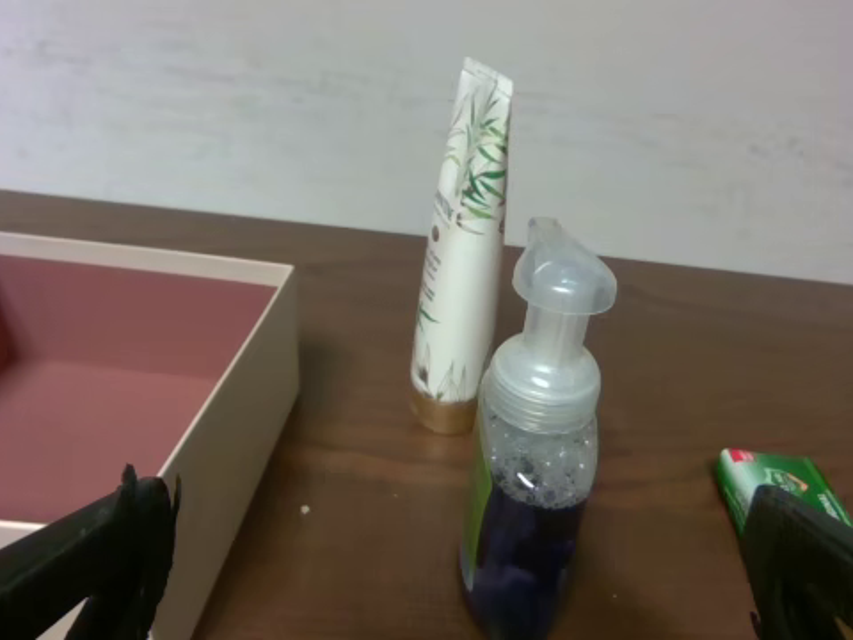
Input: If this photo were mirrored horizontally, would the white Pantene tube at <468, 221> appear to the left or right of the green soap pack at <749, 470>?
Output: Right
Input: If every pixel's y is replaced by the image height minus y, which side of the green soap pack at <749, 470> does the white Pantene tube at <468, 221> land on, right or left?
Output: Left
